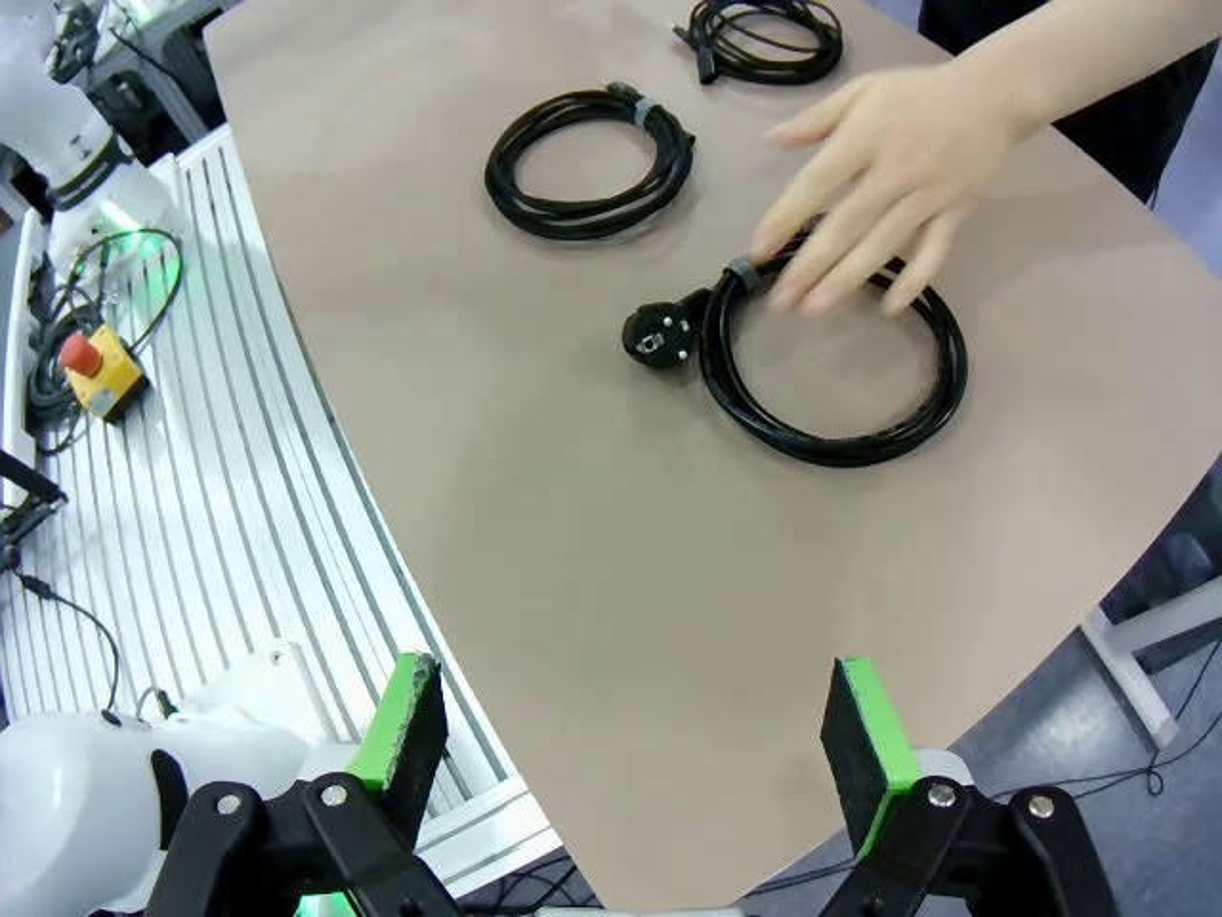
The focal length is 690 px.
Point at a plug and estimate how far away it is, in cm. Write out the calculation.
Location: (659, 333)
Edge pixels: (625, 345), (697, 326)
Apparent span = sqrt((697 - 625)^2 + (345 - 326)^2) = 74 px
Physical span ≈ 4.2 cm
Depth = focal length * physical span / apparent span = 690 * 4.2 / 74 = 39.2 cm
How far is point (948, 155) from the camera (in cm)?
29.8
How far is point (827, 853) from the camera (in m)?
1.028
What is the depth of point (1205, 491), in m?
0.762
